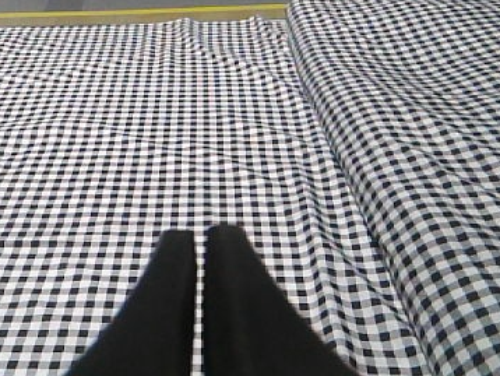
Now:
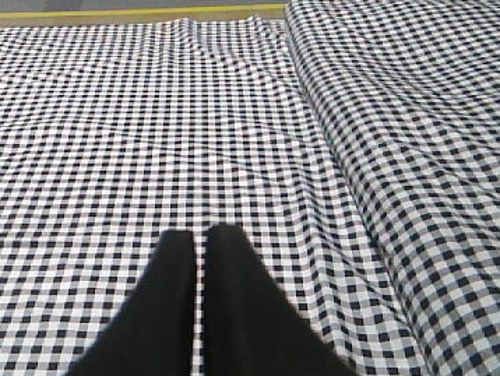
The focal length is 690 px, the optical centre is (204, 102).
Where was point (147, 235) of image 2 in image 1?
[148, 235]
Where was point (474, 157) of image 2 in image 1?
[475, 157]
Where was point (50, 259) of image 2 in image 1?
[52, 258]
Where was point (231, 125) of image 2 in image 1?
[232, 124]
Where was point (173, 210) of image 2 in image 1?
[175, 210]
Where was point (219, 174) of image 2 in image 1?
[221, 173]
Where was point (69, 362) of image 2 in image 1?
[70, 361]
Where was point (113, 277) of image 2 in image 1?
[115, 276]
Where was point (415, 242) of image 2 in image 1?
[416, 241]
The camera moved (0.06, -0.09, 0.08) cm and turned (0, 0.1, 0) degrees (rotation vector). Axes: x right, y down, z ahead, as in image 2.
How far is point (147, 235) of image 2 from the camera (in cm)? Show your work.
Same point in image 1: (148, 235)
Lens distortion: small
With the camera's turn undone = (148, 235) rotated by (0, -0.1, 0) degrees = (147, 235)
Disparity in x = 147 − 147 = 0 px, too small to triangulate
Depth by eye ≈ 85.5 cm
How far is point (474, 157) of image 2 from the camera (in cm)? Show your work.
Same point in image 1: (475, 157)
Lens distortion: small
With the camera's turn undone = (475, 157) rotated by (0, -0.1, 0) degrees = (474, 157)
Disparity in x = 474 − 474 = 0 px, too small to triangulate
Depth by eye ≈ 85.4 cm
